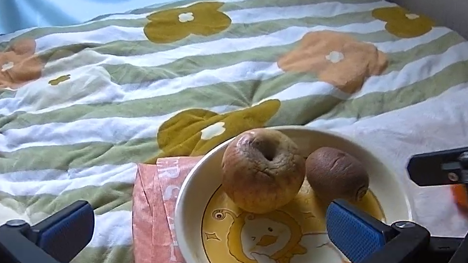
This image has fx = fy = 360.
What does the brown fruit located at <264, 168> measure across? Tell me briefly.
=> 0.067 m
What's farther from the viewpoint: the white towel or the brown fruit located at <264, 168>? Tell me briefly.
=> It's the white towel.
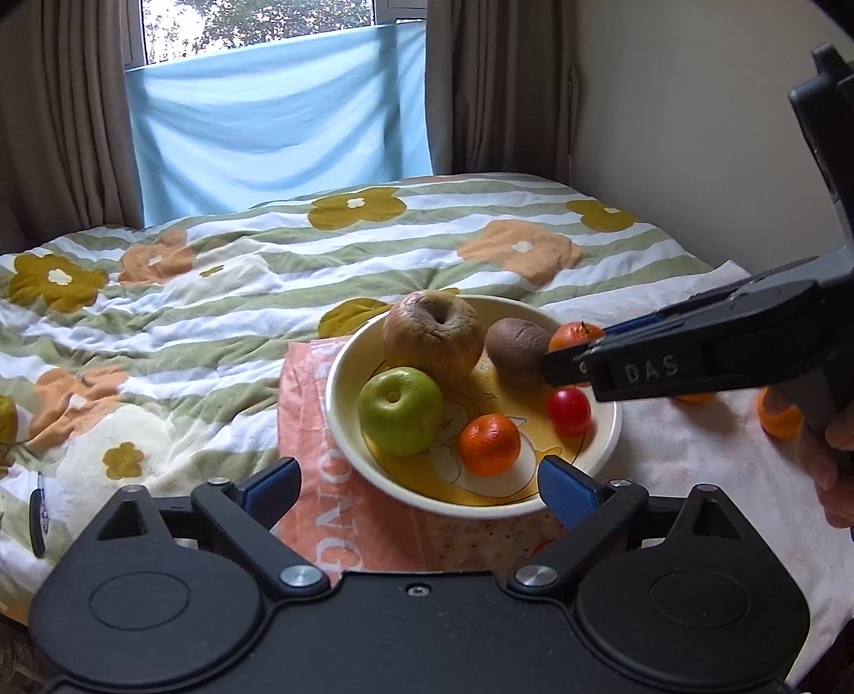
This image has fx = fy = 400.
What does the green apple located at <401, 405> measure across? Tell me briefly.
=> 0.051 m
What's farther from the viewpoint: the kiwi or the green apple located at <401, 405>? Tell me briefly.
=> It's the kiwi.
